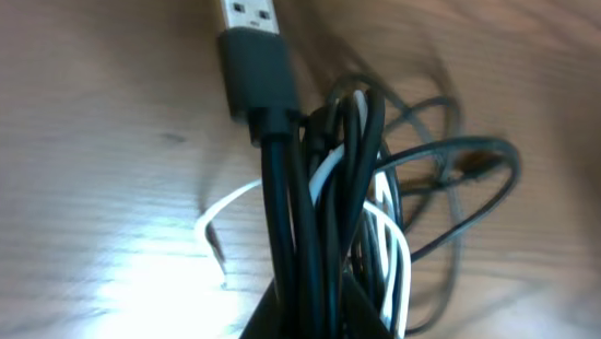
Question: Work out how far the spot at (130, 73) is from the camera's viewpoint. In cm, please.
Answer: Around 16.6 cm.

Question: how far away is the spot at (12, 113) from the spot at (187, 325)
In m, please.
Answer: Around 0.135 m.

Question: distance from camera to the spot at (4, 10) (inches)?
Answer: Around 5.8 in.

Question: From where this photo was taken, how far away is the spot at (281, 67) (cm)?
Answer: Around 9.7 cm.

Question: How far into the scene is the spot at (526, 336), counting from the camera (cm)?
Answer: Around 29.9 cm.

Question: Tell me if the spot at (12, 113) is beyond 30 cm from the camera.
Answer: No.

